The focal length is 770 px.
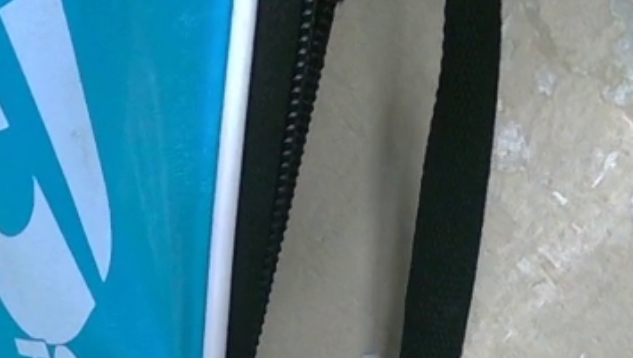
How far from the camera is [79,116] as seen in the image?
16.8 cm

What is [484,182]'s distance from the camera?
24.8 cm

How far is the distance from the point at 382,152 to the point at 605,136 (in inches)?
2.77

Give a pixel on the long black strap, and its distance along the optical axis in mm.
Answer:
(450, 202), 247 mm

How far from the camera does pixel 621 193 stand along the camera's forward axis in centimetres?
25.0

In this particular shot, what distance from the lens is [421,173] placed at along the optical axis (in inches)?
9.72

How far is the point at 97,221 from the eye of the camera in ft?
0.552

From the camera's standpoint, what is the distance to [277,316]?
0.799 ft

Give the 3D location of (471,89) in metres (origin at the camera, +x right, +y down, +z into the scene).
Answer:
(0.048, -0.027, 0.248)

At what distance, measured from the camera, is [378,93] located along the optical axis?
24.7 centimetres

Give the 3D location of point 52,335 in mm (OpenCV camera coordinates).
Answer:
(-67, 40, 188)

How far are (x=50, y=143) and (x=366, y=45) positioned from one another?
0.356ft

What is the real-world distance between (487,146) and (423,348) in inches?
2.64

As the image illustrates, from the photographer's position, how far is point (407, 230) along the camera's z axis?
24.6cm
